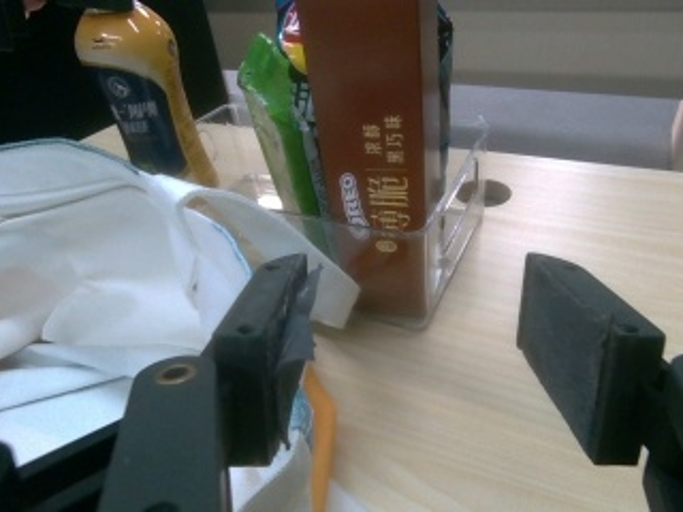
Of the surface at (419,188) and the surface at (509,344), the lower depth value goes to the surface at (419,188).
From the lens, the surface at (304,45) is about 8.2 inches away.
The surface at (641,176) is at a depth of 15.9 inches.
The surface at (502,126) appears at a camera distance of 79.1 inches.
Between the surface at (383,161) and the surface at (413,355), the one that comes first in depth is the surface at (383,161).
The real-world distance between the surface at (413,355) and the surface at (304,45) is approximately 7.1 inches.
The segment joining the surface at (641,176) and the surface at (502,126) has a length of 68.5 inches.
